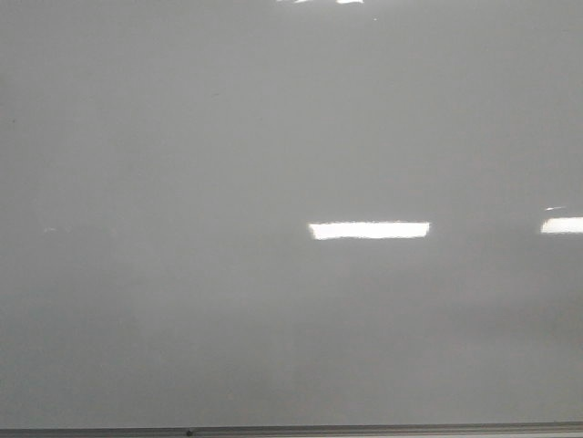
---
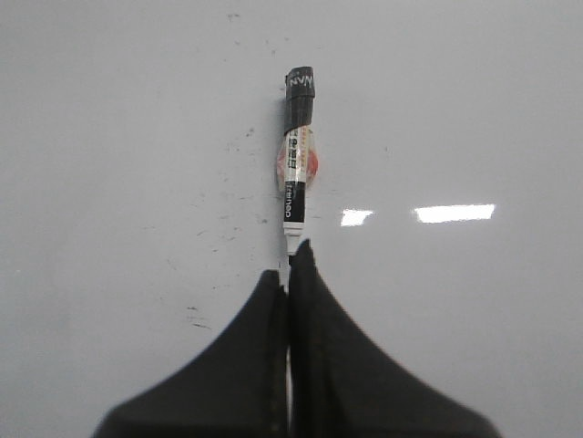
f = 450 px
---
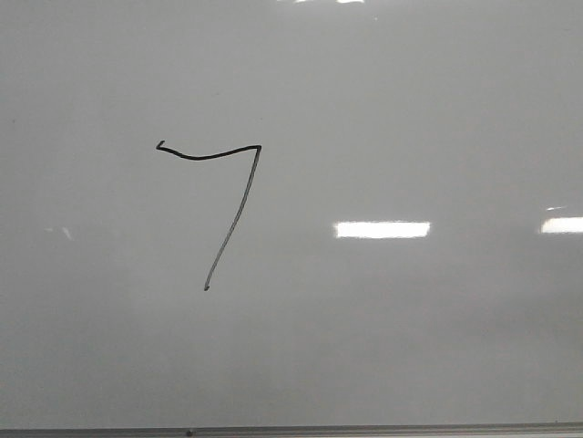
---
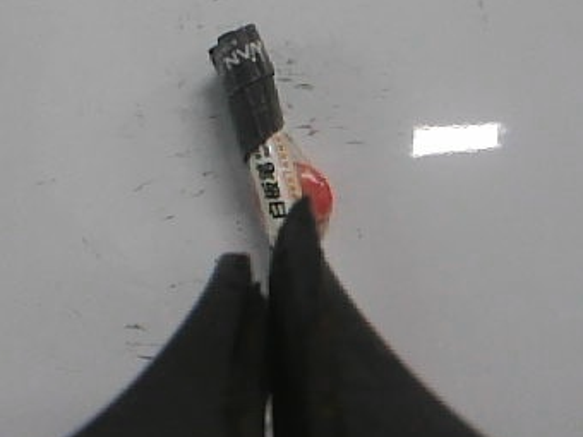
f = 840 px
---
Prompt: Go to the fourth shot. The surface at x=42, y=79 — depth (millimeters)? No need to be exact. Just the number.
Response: 339

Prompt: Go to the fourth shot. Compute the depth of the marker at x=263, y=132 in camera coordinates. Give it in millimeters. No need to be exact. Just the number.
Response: 294

